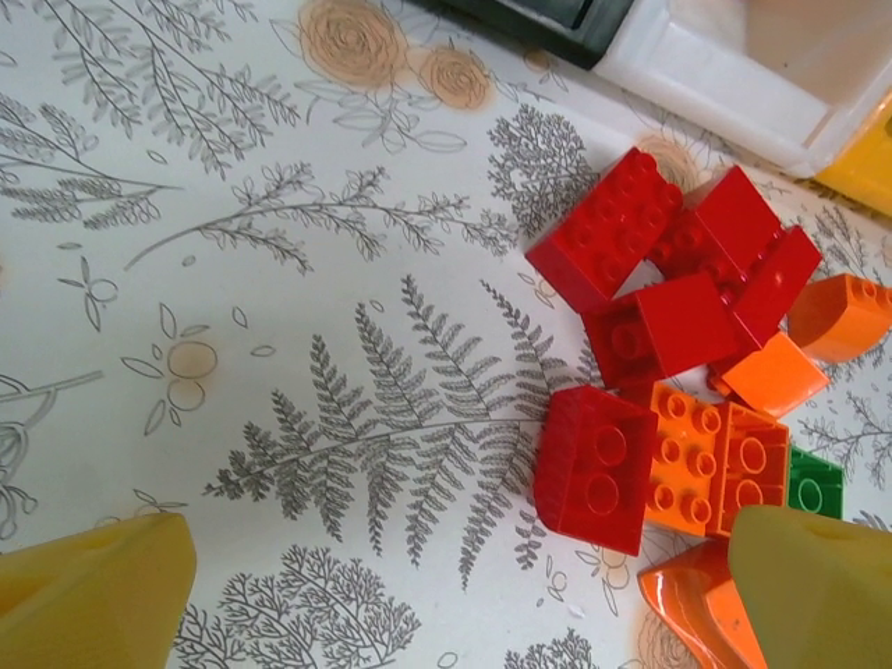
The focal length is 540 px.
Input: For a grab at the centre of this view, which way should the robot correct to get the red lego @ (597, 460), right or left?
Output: right
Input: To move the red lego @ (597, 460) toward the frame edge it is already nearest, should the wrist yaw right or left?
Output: left
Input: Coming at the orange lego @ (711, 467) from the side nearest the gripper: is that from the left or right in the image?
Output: left
